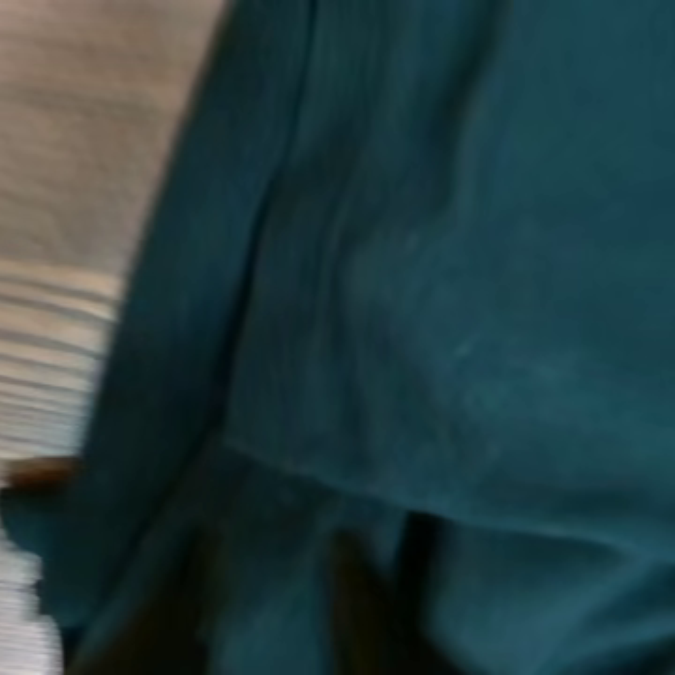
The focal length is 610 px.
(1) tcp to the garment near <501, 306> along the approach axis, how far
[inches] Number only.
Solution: 2.5
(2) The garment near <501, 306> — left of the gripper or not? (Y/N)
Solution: N.
